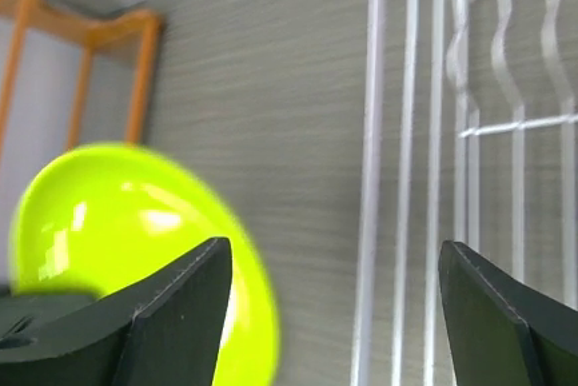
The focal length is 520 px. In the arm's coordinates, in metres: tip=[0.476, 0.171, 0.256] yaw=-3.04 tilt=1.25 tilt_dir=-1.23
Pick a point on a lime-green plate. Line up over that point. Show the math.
Lime-green plate: pixel (110, 211)
Spot straight below the gripper: (556, 304)
Error right in the picture: about -0.150 m
Error up in the picture: about 0.037 m
Picture right, in the arm's axes = (cos(yaw), sin(yaw)) = (cos(-3.04), sin(-3.04)) = (-0.995, -0.101)
Picture up, in the arm's axes = (-sin(yaw), cos(yaw)) = (0.101, -0.995)
Move = error right * picture right + error up * picture up = -0.150 * (-0.995, -0.101) + 0.037 * (0.101, -0.995) = (0.153, -0.022) m
New position = tip + move = (0.476, 0.171) + (0.153, -0.022) = (0.629, 0.149) m
Length of the move = sqrt(0.153^2 + (-0.022)^2) = 0.155 m
Lined up before the move (within 0.02 m)? 0.155 >= 0.02, so no
